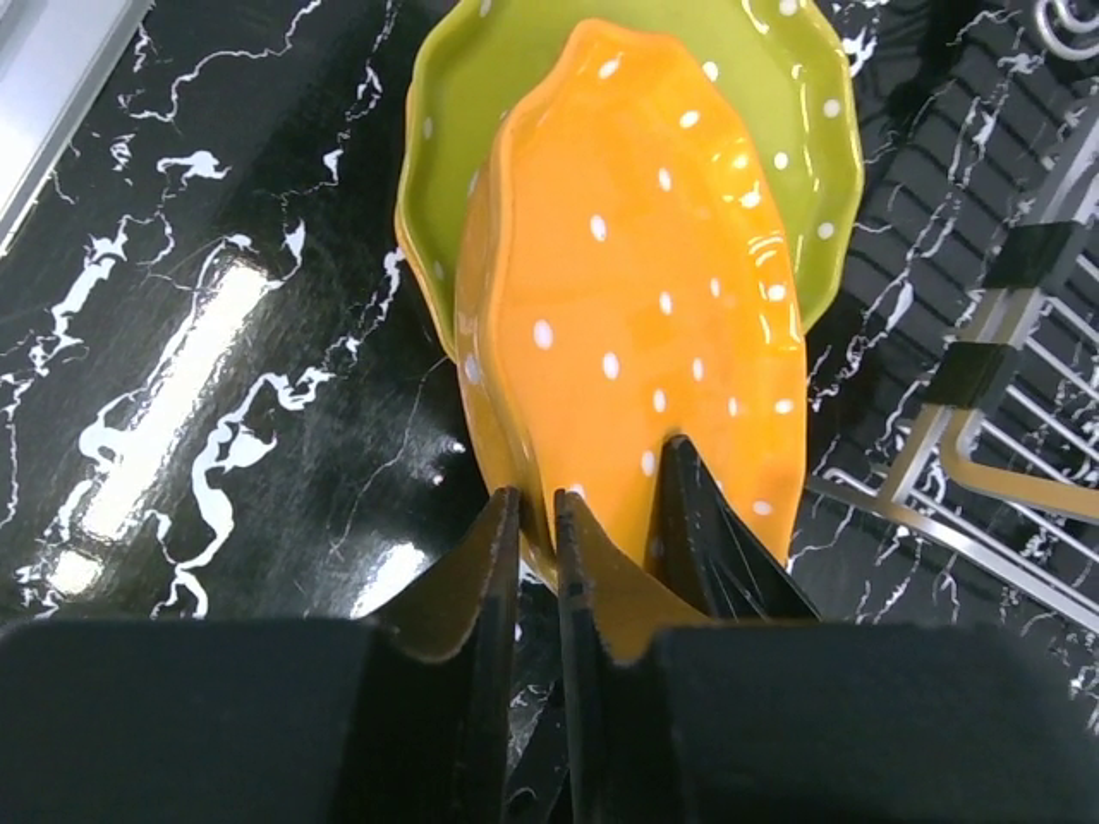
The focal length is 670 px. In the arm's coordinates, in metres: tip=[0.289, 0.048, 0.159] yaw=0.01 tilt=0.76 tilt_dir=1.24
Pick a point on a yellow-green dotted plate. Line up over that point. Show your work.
Yellow-green dotted plate: pixel (773, 55)
Spot straight below the gripper: (530, 493)
Error right in the image ≈ 0.128 m
Error up in the image ≈ 0.147 m
Image right, in the arm's axes = (cos(yaw), sin(yaw)) = (cos(0.01), sin(0.01)) = (1.000, 0.010)
Image up, in the arm's axes = (-sin(yaw), cos(yaw)) = (-0.010, 1.000)
Move = error right × image right + error up × image up = 0.128 × (1.000, 0.010) + 0.147 × (-0.010, 1.000) = (0.127, 0.148) m
New position = tip + move = (0.289, 0.048) + (0.127, 0.148) = (0.416, 0.196) m
Distance to move = √(0.127² + 0.148²) = 0.195 m
Lined up to begin with (within 0.02 m)? 0.195 ≥ 0.02, so no
